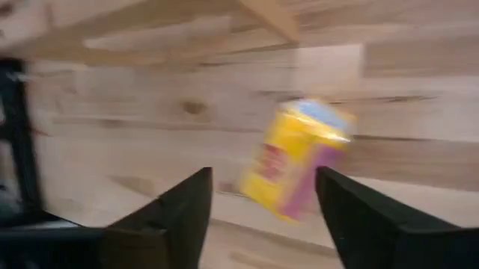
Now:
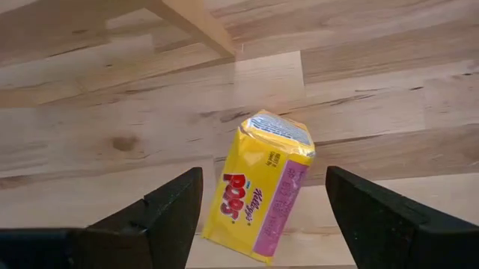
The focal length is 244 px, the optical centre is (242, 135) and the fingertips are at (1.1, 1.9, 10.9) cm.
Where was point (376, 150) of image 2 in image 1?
[425, 154]
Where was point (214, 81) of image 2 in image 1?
[276, 64]
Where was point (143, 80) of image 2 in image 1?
[216, 55]
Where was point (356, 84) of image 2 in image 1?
[418, 84]
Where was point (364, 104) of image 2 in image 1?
[423, 105]
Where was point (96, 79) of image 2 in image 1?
[180, 51]
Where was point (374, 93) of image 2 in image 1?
[437, 96]
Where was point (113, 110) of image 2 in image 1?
[189, 79]
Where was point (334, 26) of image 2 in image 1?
[403, 22]
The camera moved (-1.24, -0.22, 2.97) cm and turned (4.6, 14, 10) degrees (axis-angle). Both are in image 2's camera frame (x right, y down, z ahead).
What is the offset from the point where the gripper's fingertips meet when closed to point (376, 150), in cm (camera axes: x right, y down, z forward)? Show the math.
Match in image 1: (425, 154)
Lens distortion: small
Corrected for the turn = (425, 154) rotated by (-4.6, -14, -10) degrees = (348, 147)
Disparity in x = 348 − 376 = -28 px
Pixels from centre = 348 − 242 = 106 px
Depth = (focal length × move right − pixels from centre × move ahead) ÷ disparity = (244 × (-1.24) − 106 × 2.97) ÷ (-28) = (-302.56 − 314.82) ÷ (-28) = -617.38 ÷ (-28) = 22.0 cm
Right of the camera = (x − centre x) × depth ÷ focal length = (376 − 242) × 22.0 ÷ 244 = 12.1 cm
Down from the camera = (y − centre y) × depth ÷ focal length = (150 − 135) × 22.0 ÷ 244 = 1.4 cm
From the fingertips = (right, down, depth) − fingertips = (12.1, 1.4, 22.0) − (1.1, 1.9, 10.9) = (11.0, -0.5, 11.1) cm
Would closing now pinch that exact spot? no
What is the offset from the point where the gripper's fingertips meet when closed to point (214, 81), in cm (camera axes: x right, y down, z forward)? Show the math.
Match in image 1: (276, 64)
Lens distortion: small
Corrected for the turn = (276, 64) rotated by (-4.6, -14, -10) degrees = (205, 85)
Disparity in x = 205 − 214 = -9 px, too small to triangulate
Depth by eye ≈ 24.5 cm
Right of the camera = (x − centre x) × depth ÷ focal length = (214 − 242) × 24.5 ÷ 244 = -2.8 cm
Down from the camera = (y − centre y) × depth ÷ focal length = (81 − 135) × 24.5 ÷ 244 = -5.4 cm
From the fingertips = (right, down, depth) − fingertips = (-2.8, -5.4, 24.5) − (1.1, 1.9, 10.9) = (-3.9, -7.3, 13.6) cm
Would closing now pinch that exact spot? no
